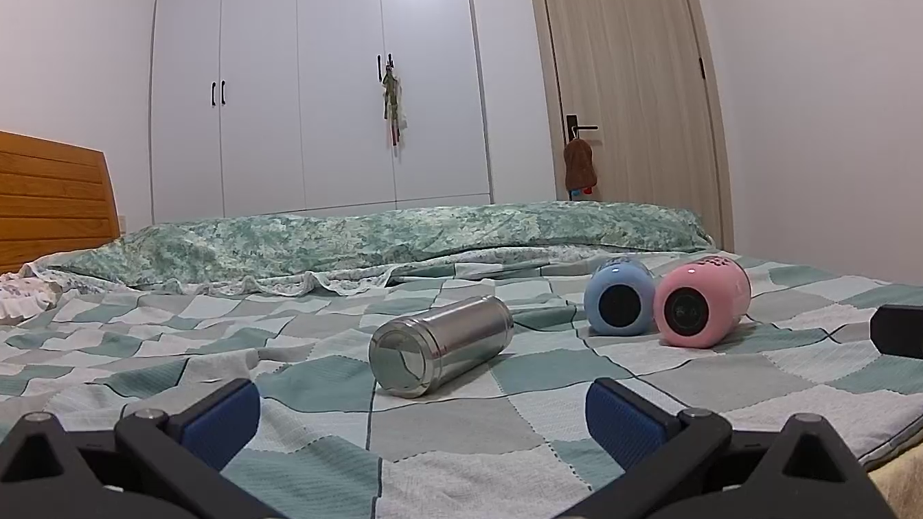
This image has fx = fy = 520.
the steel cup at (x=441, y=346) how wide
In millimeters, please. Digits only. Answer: 63
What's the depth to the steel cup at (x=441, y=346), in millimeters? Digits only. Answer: 407
